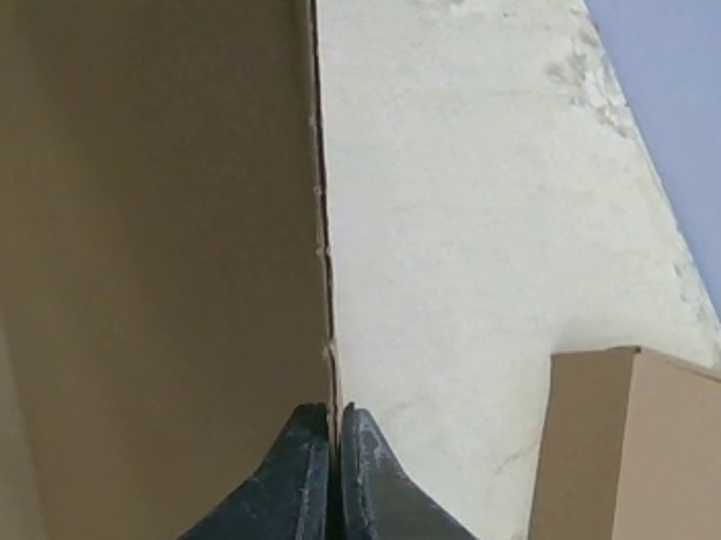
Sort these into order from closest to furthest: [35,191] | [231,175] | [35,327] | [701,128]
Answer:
[231,175]
[35,191]
[35,327]
[701,128]

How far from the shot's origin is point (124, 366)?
25.1 centimetres

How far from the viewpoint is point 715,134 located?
52.2cm

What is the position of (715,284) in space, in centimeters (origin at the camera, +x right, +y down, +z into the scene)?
(24.5, 1.0, 56.1)

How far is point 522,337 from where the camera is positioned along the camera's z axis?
486 mm

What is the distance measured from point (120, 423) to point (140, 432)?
12 mm

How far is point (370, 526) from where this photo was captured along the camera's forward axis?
3.38 inches

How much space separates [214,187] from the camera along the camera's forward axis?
0.655 ft

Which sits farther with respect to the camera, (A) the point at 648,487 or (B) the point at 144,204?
(A) the point at 648,487

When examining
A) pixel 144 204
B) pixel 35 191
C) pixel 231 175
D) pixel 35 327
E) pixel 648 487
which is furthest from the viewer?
pixel 648 487

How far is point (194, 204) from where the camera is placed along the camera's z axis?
0.207 meters

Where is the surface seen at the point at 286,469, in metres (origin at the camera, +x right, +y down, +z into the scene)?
(-0.010, 0.026, 0.105)

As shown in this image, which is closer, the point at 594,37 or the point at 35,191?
the point at 35,191

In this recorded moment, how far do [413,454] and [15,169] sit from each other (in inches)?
10.25

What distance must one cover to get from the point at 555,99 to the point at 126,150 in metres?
0.373

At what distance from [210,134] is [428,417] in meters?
0.285

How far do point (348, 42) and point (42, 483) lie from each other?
0.954ft

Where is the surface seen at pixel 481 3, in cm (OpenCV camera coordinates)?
(7.6, -16.7, 52.1)

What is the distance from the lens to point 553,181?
0.520 m

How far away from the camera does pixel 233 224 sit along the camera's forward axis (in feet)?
0.650

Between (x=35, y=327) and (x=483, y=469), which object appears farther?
(x=483, y=469)

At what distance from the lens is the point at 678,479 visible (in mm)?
439

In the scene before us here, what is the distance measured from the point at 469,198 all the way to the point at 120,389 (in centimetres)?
28.3
